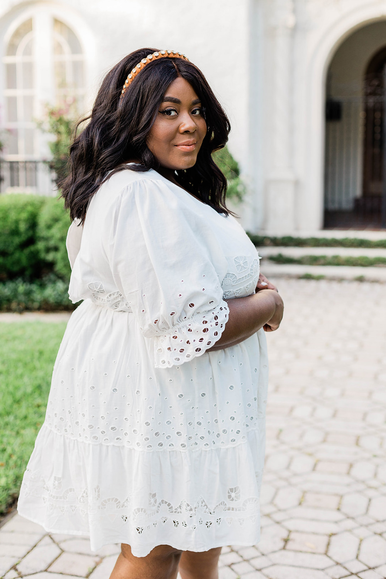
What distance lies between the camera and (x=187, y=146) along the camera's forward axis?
1609 mm

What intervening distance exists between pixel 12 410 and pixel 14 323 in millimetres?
2688

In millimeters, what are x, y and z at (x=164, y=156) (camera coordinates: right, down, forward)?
(-77, -356, 1611)

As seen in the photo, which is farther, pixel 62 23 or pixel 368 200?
pixel 368 200

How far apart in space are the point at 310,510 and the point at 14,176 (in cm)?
998

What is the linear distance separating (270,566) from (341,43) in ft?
44.6

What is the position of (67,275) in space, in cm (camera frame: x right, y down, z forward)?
(-159, -17, 762)

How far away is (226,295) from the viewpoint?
1633mm

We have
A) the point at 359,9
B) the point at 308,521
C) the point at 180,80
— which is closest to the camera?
the point at 180,80

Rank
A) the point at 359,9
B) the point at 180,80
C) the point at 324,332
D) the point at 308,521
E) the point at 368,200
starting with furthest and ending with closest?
1. the point at 368,200
2. the point at 359,9
3. the point at 324,332
4. the point at 308,521
5. the point at 180,80

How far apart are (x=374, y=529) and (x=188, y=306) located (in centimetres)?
196

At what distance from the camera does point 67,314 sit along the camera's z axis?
24.0 feet

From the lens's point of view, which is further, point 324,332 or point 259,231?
point 259,231

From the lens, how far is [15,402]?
4.20m

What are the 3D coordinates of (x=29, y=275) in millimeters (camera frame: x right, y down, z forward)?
(-2215, -197, 8156)

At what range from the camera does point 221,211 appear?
1873 millimetres

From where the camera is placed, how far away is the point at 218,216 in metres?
1.71

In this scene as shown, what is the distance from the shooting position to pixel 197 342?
1459 millimetres

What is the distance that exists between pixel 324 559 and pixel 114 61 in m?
9.85

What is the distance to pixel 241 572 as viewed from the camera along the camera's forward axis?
2.54 metres

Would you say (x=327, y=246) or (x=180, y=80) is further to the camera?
(x=327, y=246)

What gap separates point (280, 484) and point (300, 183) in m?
8.17

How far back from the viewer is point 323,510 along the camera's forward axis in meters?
3.01
